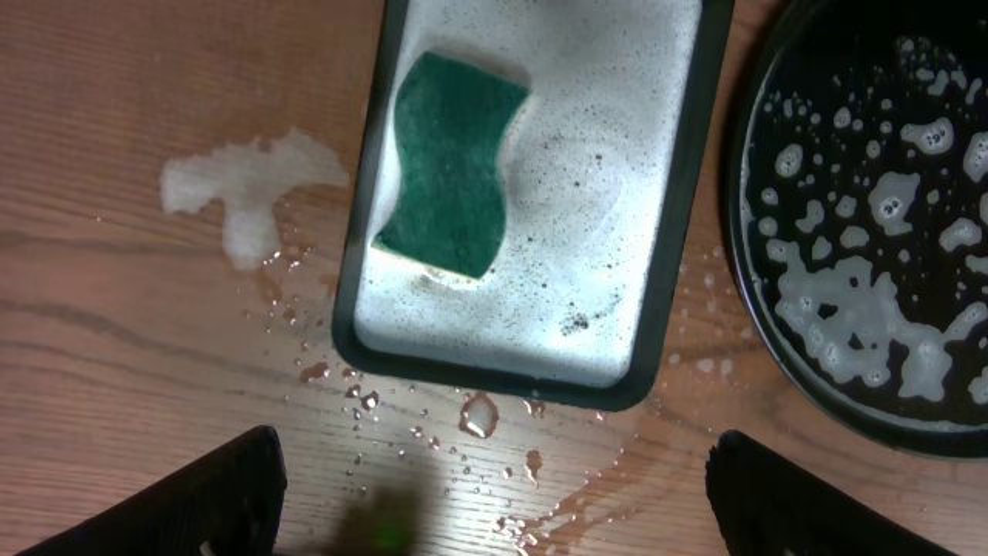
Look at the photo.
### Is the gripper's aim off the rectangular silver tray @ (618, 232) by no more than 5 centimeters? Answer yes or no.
no

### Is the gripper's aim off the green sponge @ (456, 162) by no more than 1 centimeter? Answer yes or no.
no

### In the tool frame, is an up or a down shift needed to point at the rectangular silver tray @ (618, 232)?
Shift down.

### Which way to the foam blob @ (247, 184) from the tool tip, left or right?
That's left.

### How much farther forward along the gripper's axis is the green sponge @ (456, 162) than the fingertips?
8.2 inches forward.

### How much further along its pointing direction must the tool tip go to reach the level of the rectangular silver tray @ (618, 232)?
That'd be 8.7 inches.

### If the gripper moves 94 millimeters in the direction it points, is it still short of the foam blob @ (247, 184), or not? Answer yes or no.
yes

